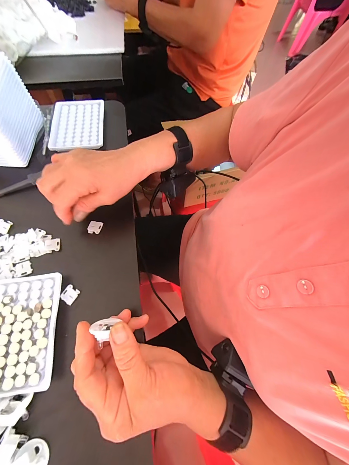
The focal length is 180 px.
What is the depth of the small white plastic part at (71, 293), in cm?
24.8
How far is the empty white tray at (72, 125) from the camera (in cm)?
36.1
